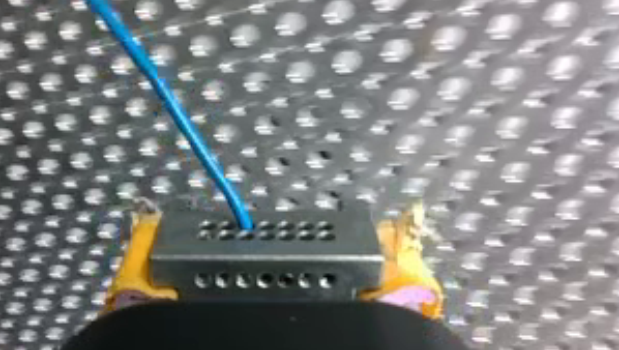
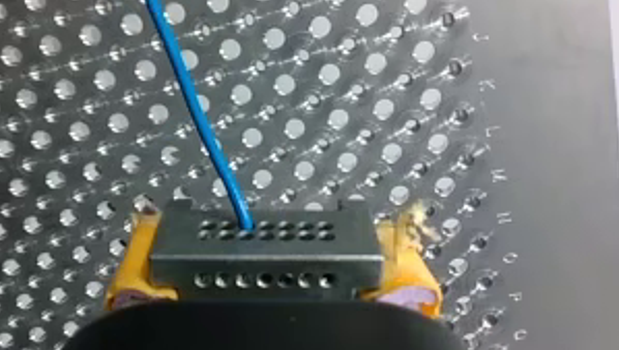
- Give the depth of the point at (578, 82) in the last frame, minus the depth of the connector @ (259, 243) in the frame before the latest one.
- 14.7 centimeters
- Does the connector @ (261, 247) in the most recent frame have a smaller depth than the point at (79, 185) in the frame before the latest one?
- Yes
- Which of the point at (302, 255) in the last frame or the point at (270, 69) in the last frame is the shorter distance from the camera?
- The point at (302, 255) in the last frame
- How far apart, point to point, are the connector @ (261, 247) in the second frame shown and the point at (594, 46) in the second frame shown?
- Approximately 20.0 centimeters
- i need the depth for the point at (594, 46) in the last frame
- Approximately 26.1 centimeters
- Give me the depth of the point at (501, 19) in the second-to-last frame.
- Approximately 24.2 centimeters
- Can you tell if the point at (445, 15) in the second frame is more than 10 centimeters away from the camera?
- Yes
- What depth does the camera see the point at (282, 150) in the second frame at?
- Approximately 28.2 centimeters
